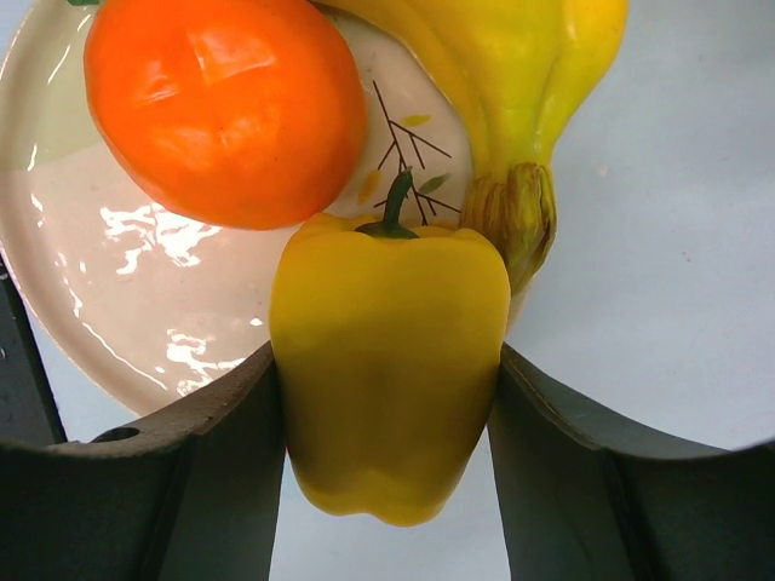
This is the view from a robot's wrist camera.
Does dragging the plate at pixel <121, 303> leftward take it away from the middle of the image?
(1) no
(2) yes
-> (2) yes
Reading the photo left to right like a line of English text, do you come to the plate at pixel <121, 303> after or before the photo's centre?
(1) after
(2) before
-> (2) before
